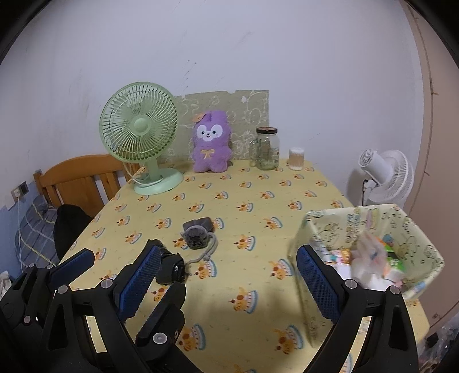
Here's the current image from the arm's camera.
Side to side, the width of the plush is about 0.125 m.
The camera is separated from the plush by 0.577 m.
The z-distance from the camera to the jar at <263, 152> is 0.573 m.
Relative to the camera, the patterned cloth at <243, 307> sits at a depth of 0.204 m.
